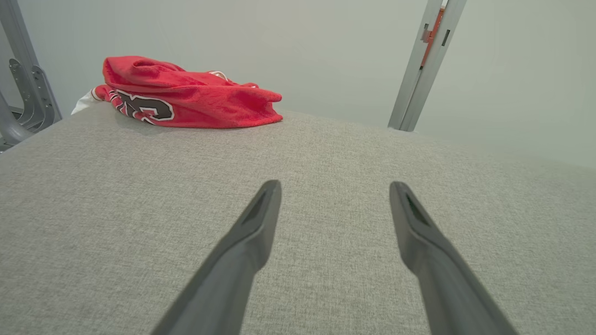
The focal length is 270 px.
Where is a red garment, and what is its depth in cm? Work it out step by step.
Position in the image: (173, 97)
Edge pixels: (181, 126), (194, 72)
Size in the image = sqrt((194 - 181)**2 + (126 - 72)**2) = 56 px
Real size ~ 6.5 cm
Distance = focal length * real size / size in the image = 270 * 6.5 / 56 = 31.3 cm
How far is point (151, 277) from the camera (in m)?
0.169
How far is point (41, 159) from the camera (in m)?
0.245
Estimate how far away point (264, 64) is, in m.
0.660
